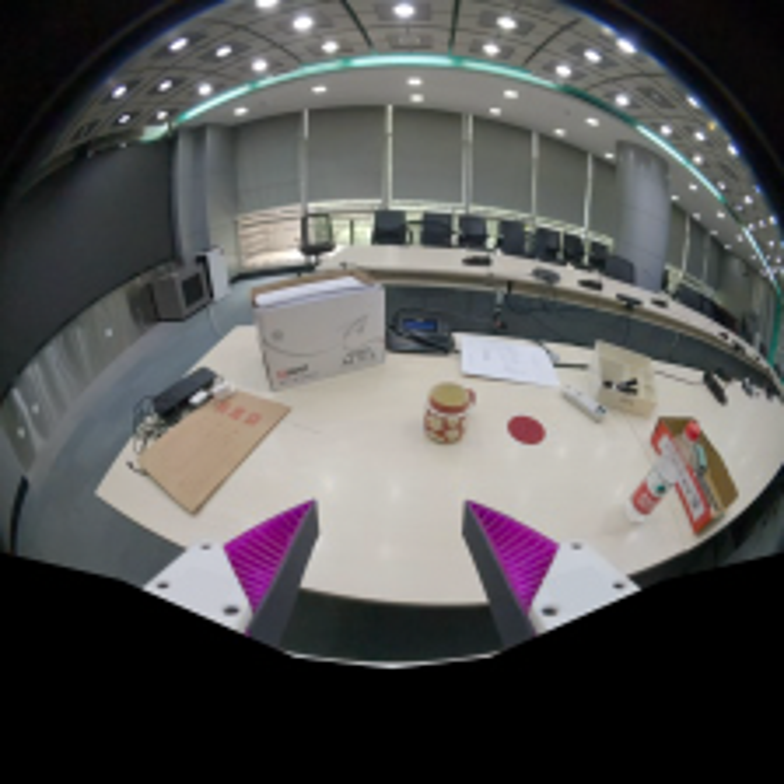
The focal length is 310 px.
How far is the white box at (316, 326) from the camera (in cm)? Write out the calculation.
Actual size ≈ 30.3 cm
Edge pixels: (259, 341), (382, 310)
Apparent size = √((382 - 259)² + (341 - 310)²) = 127 px
Distance = focal length × actual size / apparent size = 310 × 30.3 / 127 = 74.0 cm
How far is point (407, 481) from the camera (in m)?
0.525
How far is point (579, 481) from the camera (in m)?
0.507
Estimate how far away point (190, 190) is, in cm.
283.1
